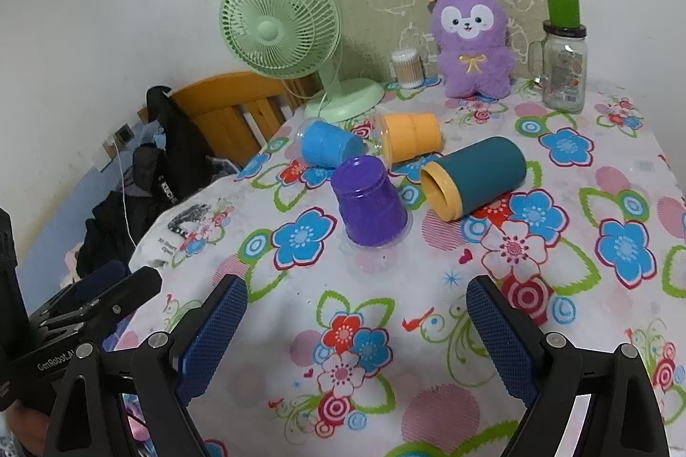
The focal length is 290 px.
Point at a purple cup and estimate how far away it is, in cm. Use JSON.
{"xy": [369, 205], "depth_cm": 27.0}
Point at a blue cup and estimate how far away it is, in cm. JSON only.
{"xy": [328, 146], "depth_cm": 39.4}
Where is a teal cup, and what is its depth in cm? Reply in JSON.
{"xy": [478, 177], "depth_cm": 27.0}
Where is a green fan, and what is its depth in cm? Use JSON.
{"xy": [282, 24], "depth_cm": 38.6}
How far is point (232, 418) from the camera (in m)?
0.201
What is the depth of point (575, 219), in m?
0.245
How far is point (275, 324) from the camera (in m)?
0.272
